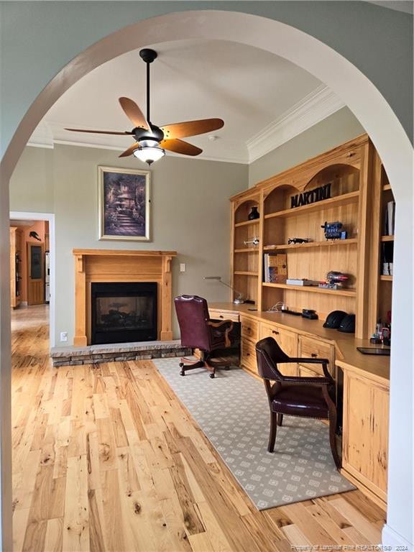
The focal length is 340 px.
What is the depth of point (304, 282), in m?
3.963
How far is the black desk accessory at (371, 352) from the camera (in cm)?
242.3
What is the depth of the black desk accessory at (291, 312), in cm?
439.1
